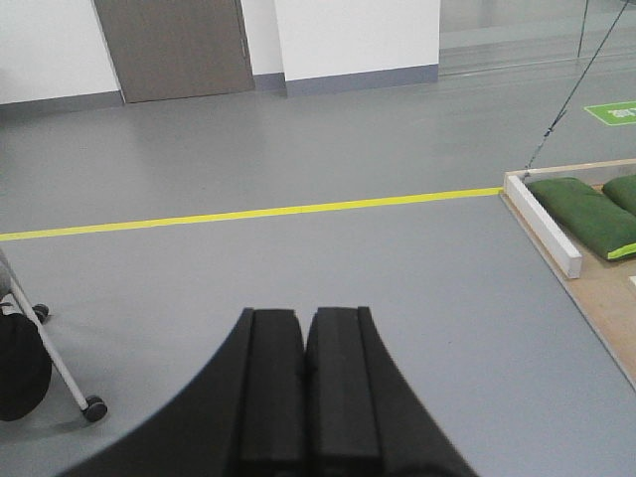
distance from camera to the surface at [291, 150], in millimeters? The camera is 2445 mm from the surface at [291, 150].
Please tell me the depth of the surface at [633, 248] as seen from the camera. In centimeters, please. Maybe 139.9 cm.
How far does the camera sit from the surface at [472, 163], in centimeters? Maybe 209.7 cm.
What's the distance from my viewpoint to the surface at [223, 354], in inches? Looks like 4.3 in.
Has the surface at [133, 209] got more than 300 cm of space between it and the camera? No.
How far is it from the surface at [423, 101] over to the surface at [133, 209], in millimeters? I get 1683 mm.
